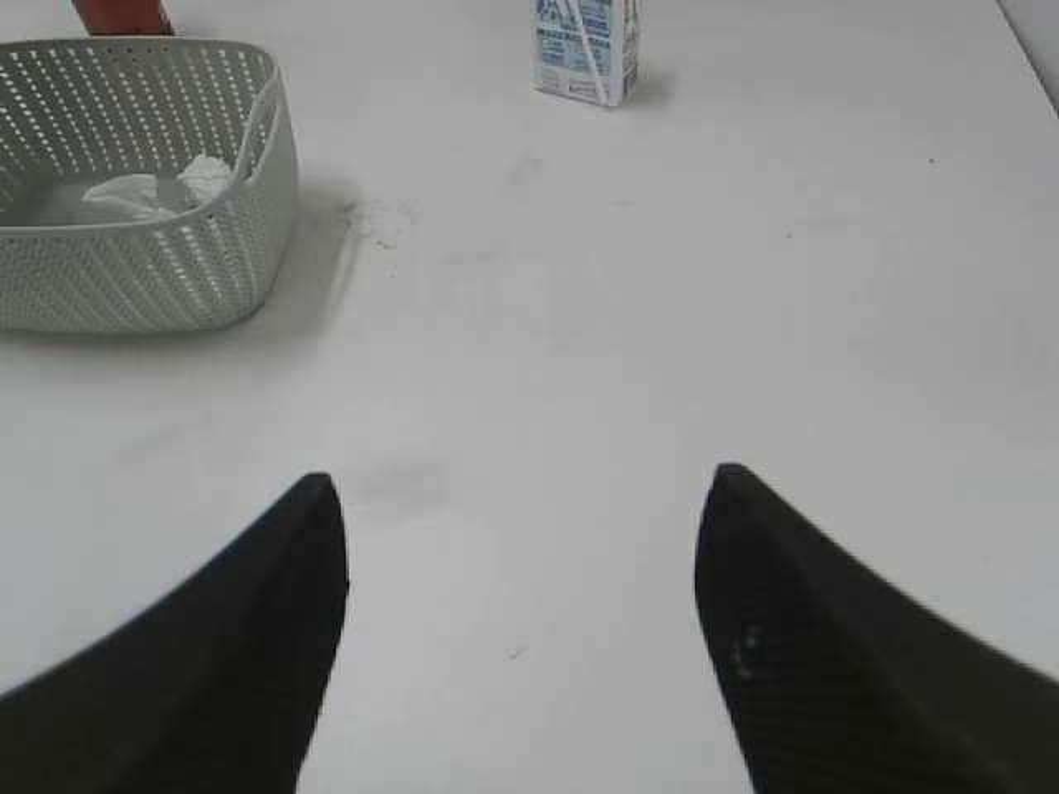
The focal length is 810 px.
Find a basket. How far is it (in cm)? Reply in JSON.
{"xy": [151, 272], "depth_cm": 39.1}
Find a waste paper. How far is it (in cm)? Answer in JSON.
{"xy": [206, 176], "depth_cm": 50.5}
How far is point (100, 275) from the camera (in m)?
0.384
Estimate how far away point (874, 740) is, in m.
0.068
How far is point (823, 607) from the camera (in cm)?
8.2
